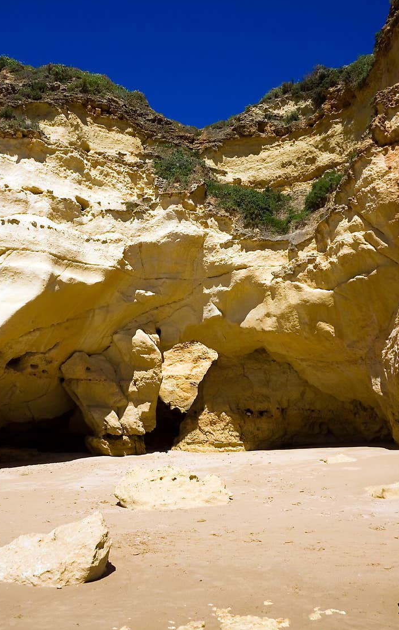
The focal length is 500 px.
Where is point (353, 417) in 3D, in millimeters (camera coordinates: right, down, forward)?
(4002, 2665, 12859)

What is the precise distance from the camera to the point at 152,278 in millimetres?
13087

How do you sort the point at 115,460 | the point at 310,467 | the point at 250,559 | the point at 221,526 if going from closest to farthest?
the point at 250,559 < the point at 221,526 < the point at 310,467 < the point at 115,460

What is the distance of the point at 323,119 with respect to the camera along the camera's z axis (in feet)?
50.1

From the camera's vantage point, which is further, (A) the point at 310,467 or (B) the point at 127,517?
(A) the point at 310,467

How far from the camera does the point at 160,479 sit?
6090mm

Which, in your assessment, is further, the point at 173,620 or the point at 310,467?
the point at 310,467

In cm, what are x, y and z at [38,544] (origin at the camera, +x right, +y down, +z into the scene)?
(-111, 159, 342)

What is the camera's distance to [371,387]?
36.5 feet

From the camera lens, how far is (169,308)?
13.5m

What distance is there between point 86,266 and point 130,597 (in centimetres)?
961

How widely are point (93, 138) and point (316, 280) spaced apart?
7.22m

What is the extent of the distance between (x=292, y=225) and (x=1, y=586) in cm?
1205

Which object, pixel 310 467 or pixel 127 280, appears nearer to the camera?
pixel 310 467

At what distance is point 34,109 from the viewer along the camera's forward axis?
526 inches

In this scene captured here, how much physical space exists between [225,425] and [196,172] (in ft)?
23.4

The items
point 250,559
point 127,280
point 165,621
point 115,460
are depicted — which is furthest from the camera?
point 127,280

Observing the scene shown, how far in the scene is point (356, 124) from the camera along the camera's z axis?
47.2ft

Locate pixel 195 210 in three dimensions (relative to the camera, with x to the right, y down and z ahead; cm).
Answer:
(-11, -282, 1360)

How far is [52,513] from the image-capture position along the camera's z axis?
5245 millimetres

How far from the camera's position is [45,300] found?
11.1m

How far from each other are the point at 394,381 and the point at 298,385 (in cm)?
385

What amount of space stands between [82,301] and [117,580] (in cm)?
927
